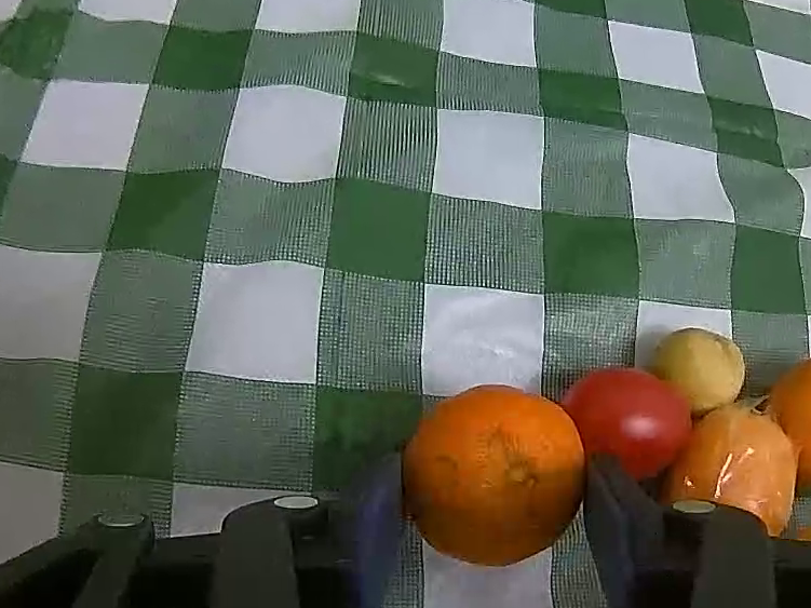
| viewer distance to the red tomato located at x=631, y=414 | 0.19 metres |
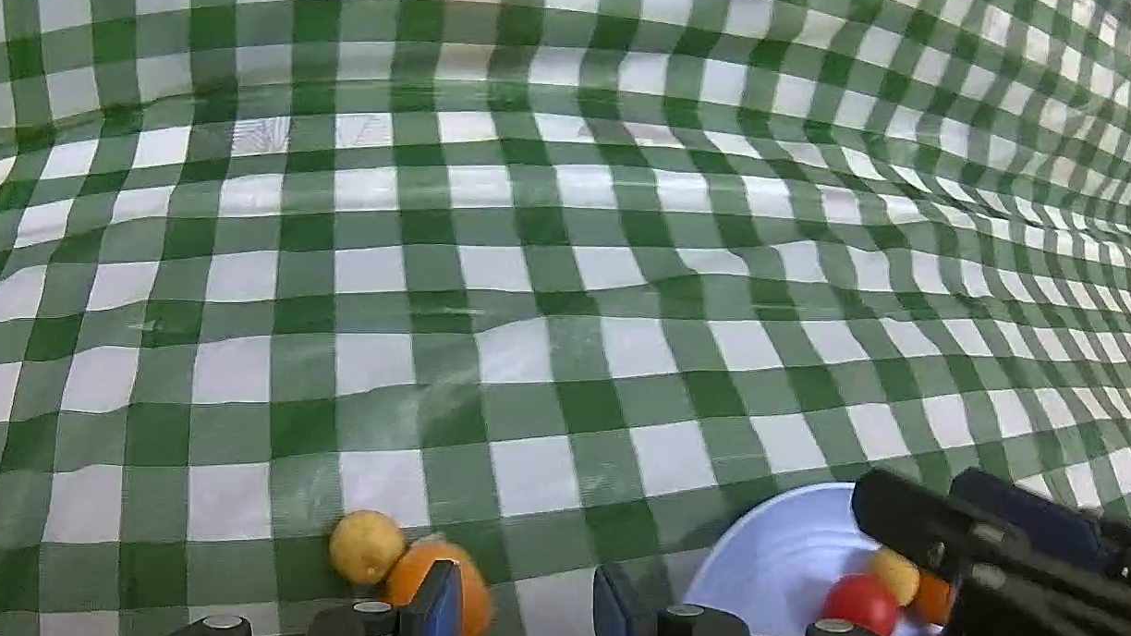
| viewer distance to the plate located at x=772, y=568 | 0.26 metres |
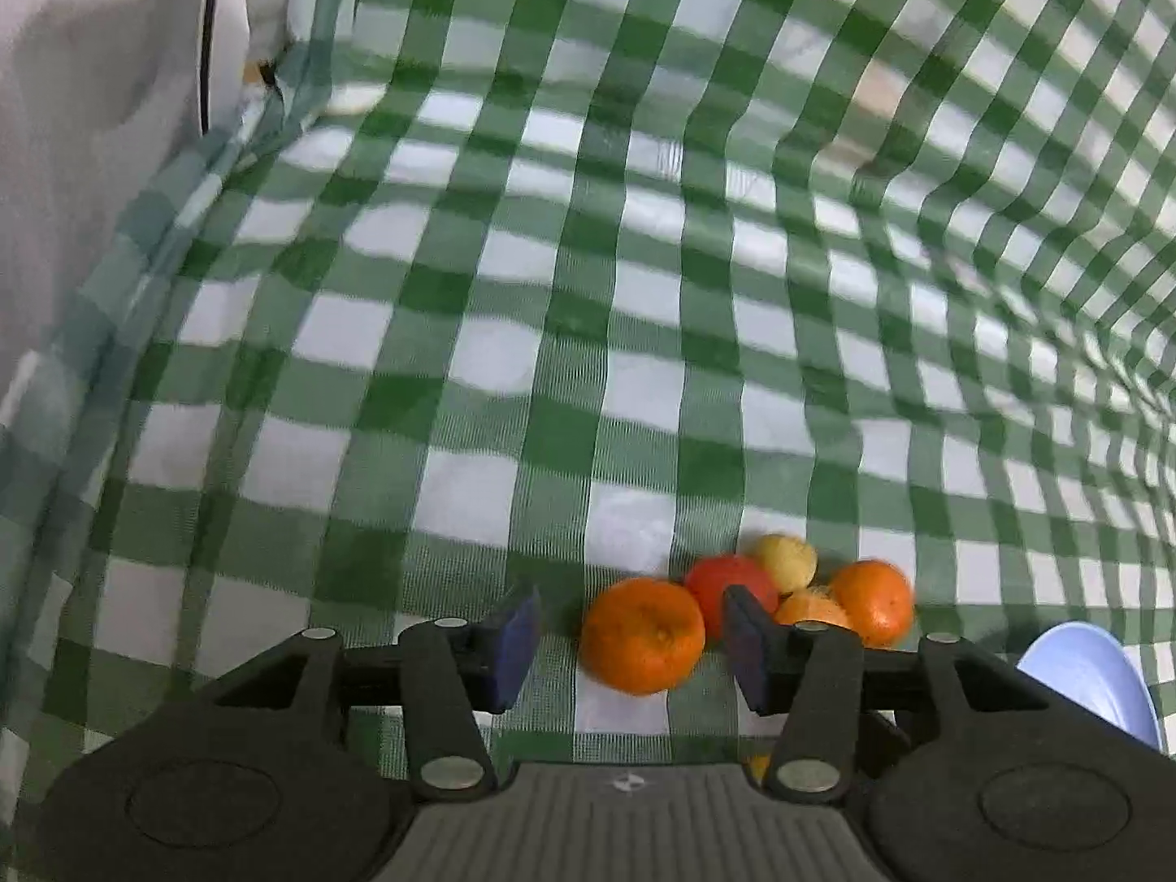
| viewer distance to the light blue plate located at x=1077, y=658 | 0.24 metres |
